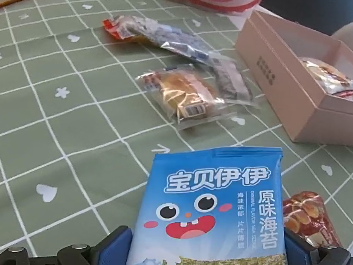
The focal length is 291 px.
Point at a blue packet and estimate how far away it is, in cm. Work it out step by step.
Pixel: (214, 215)
Opposite edges: (134, 231), (282, 230)
Size in pixels = sqrt((282 - 134)**2 + (231 - 230)**2) = 148 px
Actual size ~ 7.3 cm
Depth = focal length * actual size / size in pixels = 291 * 7.3 / 148 = 14.4 cm
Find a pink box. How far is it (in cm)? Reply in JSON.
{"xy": [310, 76], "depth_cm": 27.6}
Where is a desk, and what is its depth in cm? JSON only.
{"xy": [7, 107], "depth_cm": 21.2}
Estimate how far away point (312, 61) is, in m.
0.383
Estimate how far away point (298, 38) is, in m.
0.421
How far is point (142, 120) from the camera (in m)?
0.255
